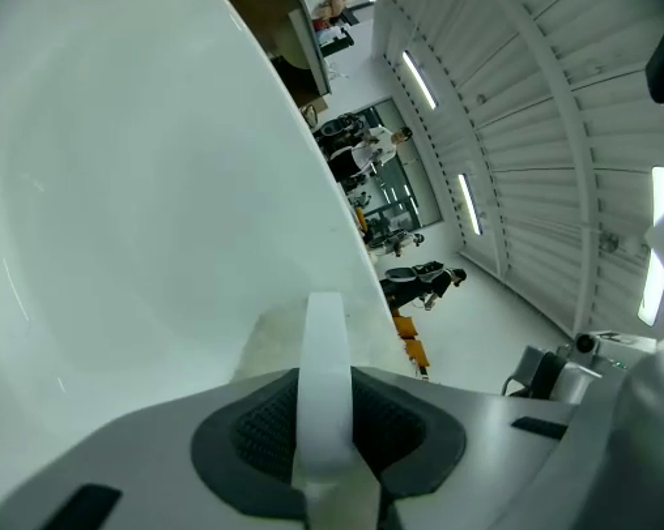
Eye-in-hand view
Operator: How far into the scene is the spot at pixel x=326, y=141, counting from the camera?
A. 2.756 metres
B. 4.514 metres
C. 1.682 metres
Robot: B
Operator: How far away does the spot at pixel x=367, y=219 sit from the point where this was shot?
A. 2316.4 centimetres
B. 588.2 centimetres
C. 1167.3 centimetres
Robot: B
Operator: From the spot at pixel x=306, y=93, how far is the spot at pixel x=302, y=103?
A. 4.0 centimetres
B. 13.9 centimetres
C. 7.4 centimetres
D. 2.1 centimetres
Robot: C
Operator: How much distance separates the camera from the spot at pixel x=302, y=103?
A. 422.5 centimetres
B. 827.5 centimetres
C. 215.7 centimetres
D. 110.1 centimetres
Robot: D
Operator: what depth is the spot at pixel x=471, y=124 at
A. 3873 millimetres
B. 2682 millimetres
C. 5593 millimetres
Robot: B
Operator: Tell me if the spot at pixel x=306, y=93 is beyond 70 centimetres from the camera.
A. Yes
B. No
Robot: A
